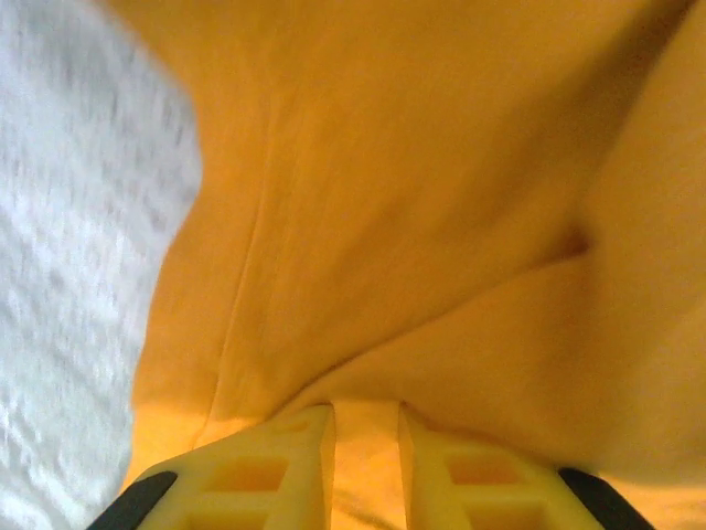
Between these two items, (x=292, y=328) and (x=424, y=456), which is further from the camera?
(x=292, y=328)

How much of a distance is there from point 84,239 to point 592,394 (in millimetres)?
109

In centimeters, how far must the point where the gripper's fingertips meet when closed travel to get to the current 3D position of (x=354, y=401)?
0.6

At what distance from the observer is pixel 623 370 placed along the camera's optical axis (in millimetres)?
69

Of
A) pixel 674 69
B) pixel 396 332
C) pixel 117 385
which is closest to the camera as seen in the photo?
pixel 674 69

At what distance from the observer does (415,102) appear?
3.11 inches

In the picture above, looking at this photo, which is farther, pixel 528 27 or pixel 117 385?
pixel 117 385

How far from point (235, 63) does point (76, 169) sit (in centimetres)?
4.3

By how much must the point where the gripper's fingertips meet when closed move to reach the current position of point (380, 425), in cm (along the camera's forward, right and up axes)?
(0.2, 0.3, 0.0)

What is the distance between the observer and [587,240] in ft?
0.253

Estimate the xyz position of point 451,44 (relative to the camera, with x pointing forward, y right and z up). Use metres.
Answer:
(0.075, 0.016, 0.038)

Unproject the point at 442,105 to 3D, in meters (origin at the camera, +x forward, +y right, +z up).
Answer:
(0.078, 0.015, 0.029)

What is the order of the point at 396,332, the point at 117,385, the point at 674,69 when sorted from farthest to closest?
1. the point at 117,385
2. the point at 396,332
3. the point at 674,69

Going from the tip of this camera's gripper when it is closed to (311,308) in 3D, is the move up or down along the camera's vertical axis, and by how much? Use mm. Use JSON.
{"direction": "up", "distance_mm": 26}

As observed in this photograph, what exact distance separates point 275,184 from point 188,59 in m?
0.029

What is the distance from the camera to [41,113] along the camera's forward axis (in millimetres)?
90

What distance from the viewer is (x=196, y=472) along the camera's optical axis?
6.4 cm

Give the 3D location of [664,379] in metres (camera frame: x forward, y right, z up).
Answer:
(0.066, 0.048, -0.018)

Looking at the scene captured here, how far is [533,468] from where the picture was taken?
0.207 feet

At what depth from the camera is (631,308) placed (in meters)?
0.069

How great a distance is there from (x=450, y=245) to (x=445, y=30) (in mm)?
39

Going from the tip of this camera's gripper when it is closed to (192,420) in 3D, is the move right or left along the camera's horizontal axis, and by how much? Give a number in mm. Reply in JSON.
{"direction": "left", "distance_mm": 43}

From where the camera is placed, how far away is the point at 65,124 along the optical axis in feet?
0.295

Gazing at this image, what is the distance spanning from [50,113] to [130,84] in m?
0.020

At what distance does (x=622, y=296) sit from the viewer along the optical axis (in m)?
0.070

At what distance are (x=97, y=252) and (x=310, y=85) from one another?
6.2 cm

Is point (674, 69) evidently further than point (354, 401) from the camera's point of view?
No
